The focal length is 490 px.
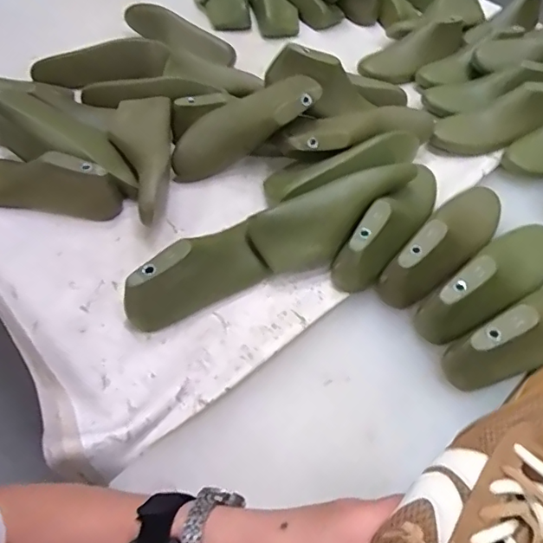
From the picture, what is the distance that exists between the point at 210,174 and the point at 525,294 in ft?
1.69

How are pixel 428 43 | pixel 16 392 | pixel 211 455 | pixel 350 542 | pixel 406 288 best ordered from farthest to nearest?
1. pixel 16 392
2. pixel 428 43
3. pixel 406 288
4. pixel 211 455
5. pixel 350 542

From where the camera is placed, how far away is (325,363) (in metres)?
0.65

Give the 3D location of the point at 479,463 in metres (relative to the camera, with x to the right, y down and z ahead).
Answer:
(0.122, 0.112, 0.302)

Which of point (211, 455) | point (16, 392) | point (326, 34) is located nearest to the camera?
point (211, 455)

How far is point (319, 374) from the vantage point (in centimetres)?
64.5

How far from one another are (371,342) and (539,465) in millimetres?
367

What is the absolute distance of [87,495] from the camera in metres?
0.36

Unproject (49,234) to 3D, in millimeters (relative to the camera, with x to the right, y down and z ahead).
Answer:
(-334, -58, 743)

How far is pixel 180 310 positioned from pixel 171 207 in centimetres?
19.9

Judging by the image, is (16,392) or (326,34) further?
(16,392)

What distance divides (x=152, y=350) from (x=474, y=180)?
0.60 m

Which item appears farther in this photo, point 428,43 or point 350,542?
point 428,43

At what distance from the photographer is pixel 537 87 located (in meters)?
0.87

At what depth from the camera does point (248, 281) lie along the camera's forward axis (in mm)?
711

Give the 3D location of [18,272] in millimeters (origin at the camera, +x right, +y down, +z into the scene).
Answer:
(-353, 0, 695)

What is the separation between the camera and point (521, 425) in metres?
0.31

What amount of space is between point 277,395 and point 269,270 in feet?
0.59

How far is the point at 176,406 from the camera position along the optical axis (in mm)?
603

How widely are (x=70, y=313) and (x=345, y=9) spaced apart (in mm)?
964

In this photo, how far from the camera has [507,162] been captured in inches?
33.82

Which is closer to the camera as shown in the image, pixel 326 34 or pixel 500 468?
pixel 500 468

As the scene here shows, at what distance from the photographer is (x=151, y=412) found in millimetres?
596
